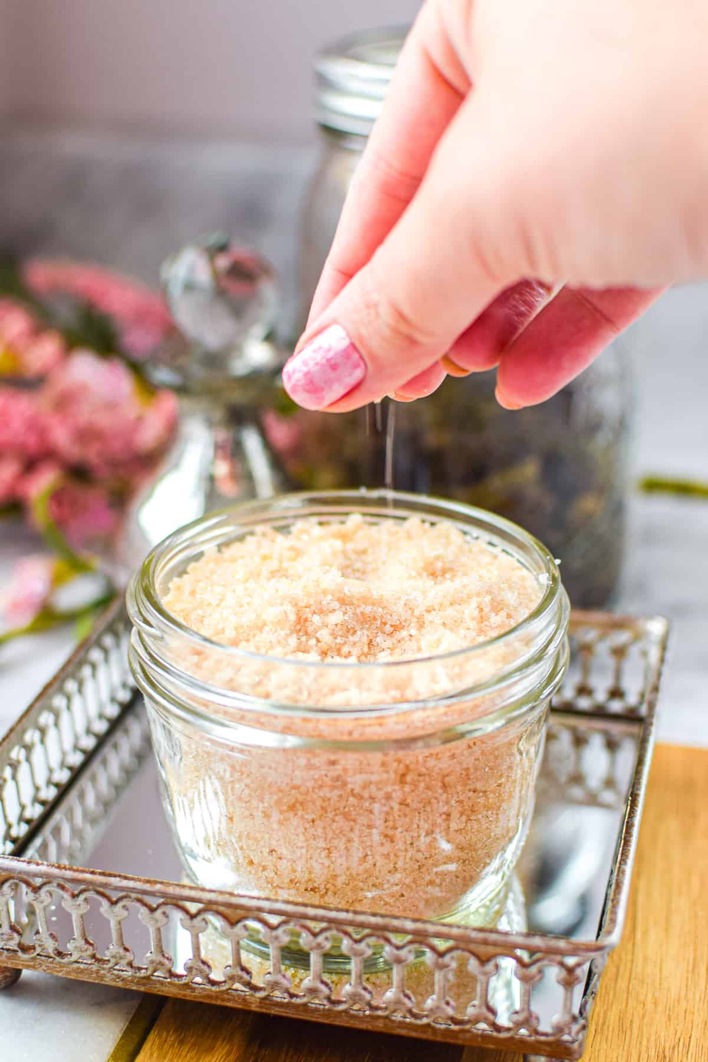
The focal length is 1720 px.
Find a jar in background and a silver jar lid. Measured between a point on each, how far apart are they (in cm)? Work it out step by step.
Jar in background: pixel (458, 415), depth ≈ 41.1 cm
Silver jar lid: pixel (356, 79), depth ≈ 38.3 cm
Difference across the image ≈ 7.7 cm
Depth difference = 41.1 − 38.3 = 2.8 cm
Straight-line distance = √(difference across the image² + depth difference²) = √(7.7² + 2.8²) = 8.2 cm
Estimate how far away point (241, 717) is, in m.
0.269
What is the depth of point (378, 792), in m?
0.269
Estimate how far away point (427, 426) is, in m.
0.413
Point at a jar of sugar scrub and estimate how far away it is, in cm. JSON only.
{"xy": [351, 698], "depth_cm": 26.4}
